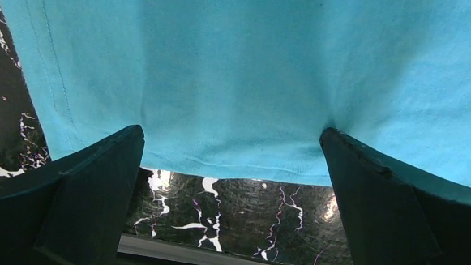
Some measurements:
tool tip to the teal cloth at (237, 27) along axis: 0.8 inches
